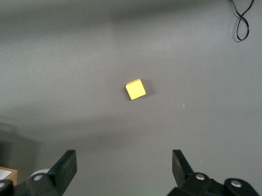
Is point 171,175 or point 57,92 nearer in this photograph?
point 57,92

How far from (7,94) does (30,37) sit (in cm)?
22.9

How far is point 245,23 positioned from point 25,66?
0.755 metres

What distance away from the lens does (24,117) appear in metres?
0.614

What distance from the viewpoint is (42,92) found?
592mm

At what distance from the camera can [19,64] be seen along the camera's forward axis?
57.4cm

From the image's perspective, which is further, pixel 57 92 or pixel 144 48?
pixel 57 92

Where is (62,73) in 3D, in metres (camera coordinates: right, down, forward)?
(-0.242, -0.087, 0.574)

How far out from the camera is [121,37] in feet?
1.776

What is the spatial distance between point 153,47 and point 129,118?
0.261 m

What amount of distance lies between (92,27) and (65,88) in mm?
232

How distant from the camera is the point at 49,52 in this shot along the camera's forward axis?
562 millimetres

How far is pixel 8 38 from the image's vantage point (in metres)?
0.557

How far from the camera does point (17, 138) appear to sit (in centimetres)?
63.4

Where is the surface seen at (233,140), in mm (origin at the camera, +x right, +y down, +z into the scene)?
(377, 158, 599)

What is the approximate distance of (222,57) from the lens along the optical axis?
541 millimetres

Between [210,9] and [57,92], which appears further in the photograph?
[57,92]
